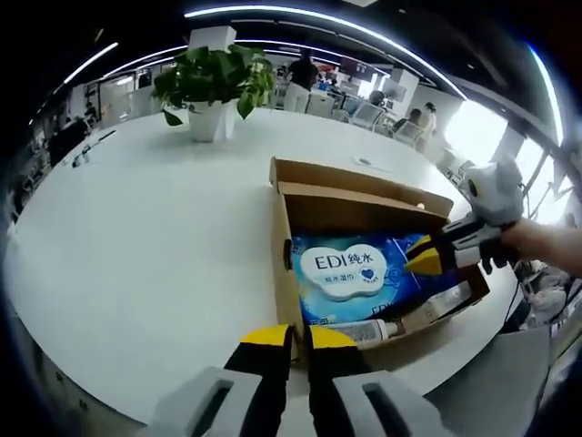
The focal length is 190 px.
Need depth of point (247,326) from the camera. Use cm.
Approximately 18.3 cm
I'd like to know the distance between point (226,251) and point (348,156). Use cm.
Approximately 50.0 cm
Let me know how far beyond point (226,251) point (348,156) sits along the viewing direction. Use cm.
Approximately 32.6 cm
Give me the direct distance from point (210,281) to point (250,192). Use cm.
Approximately 18.4 cm
Determine whether point (210,281) is positioned at a distance of less than 11 cm from the camera.
No
Checking: how far is point (248,165) from my camera right now in cm?
Approximately 39.7 cm
Measured from the camera, is point (250,192) farther than point (387,289)?
Yes
